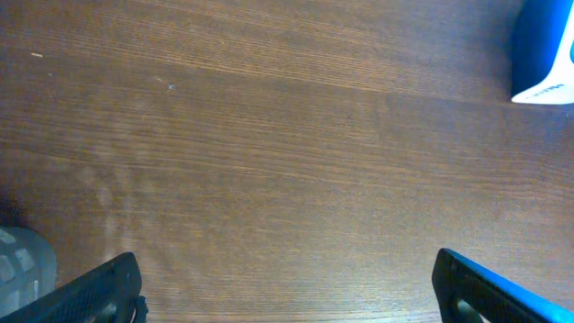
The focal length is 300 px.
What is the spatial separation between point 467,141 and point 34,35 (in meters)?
0.468

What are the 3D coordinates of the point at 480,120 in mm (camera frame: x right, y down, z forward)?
(225, -47, 342)

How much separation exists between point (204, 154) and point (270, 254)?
0.123 metres

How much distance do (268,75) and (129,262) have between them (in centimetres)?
25.8

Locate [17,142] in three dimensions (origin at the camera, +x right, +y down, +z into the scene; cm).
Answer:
(-25.9, -1.8, 28.5)

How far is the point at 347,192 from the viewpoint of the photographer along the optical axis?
32.2 centimetres

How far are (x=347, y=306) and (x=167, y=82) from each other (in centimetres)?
30.1

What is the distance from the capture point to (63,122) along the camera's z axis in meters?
0.291

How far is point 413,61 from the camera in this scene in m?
0.335

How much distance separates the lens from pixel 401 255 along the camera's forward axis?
1.071 feet

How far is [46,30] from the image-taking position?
291 mm

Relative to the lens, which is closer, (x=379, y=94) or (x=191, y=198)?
(x=191, y=198)

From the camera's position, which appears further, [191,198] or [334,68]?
[334,68]

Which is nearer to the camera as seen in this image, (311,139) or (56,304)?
(56,304)

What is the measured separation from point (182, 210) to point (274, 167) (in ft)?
0.337

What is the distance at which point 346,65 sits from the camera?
12.81 inches

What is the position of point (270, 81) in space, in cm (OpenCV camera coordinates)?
(-1.8, -8.5, 31.5)

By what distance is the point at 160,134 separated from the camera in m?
0.301

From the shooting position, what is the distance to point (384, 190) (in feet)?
1.070

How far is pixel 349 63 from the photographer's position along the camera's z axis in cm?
32.6

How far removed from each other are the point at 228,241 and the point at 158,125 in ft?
0.454
